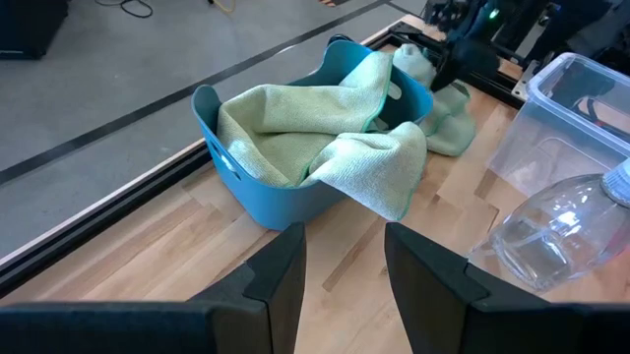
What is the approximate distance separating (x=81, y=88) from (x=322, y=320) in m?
1.991

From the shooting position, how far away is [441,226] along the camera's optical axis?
1.443 ft

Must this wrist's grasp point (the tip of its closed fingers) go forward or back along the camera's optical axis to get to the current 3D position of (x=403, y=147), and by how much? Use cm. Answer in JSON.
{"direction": "forward", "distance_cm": 19.5}

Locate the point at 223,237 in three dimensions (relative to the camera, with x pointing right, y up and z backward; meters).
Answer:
(-0.113, -0.069, -0.383)

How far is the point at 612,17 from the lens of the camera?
2.482ft

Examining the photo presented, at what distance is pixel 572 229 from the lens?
0.266 metres

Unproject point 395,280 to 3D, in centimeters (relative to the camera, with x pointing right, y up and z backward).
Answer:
(2.3, -3.0, -9.5)

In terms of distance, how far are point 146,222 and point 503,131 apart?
0.608m

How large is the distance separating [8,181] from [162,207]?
1427 millimetres

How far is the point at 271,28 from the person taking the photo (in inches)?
94.05

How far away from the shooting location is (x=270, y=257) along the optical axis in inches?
3.05

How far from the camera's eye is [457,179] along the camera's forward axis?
49.9 centimetres

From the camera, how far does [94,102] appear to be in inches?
65.40

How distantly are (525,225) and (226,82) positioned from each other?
189.0cm

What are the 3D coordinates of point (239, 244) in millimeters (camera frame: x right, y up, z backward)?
(-93, -77, -381)

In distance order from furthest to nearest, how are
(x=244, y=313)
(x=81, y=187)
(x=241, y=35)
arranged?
(x=241, y=35) > (x=81, y=187) > (x=244, y=313)

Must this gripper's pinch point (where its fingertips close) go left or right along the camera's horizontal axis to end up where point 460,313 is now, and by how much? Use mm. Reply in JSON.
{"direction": "right", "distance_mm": 17}

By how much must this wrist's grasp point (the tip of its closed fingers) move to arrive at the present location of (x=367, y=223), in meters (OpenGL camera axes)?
(0.056, -0.039, -0.315)

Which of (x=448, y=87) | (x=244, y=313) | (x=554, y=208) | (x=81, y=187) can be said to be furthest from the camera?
(x=81, y=187)

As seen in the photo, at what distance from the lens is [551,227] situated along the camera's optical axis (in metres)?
0.278

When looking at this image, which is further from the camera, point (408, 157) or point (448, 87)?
point (448, 87)

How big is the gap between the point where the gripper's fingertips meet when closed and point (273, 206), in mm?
227

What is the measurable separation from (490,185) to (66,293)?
0.570m

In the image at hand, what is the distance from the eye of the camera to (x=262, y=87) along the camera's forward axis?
0.426 meters

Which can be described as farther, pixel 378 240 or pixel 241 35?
pixel 241 35

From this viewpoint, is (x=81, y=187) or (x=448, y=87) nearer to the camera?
(x=448, y=87)

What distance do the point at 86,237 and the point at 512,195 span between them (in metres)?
0.582
